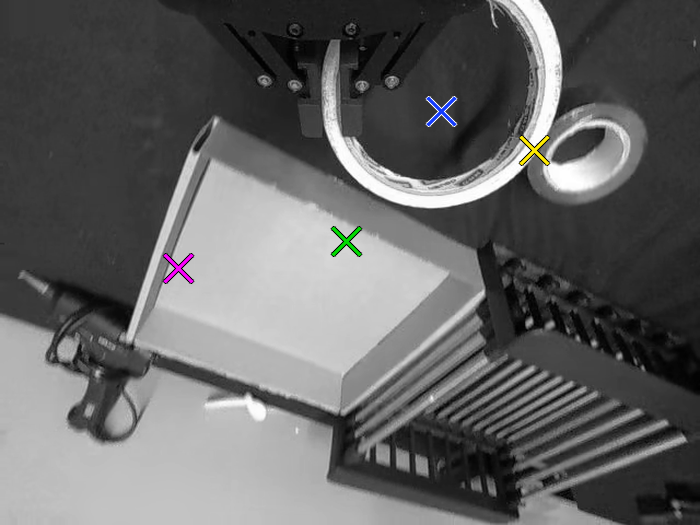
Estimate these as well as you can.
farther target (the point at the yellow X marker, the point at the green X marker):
The point at the green X marker.
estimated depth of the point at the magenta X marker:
33.6 cm.
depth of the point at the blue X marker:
23.9 cm.
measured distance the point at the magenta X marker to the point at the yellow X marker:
26.8 cm.
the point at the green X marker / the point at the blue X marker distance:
11.1 cm.
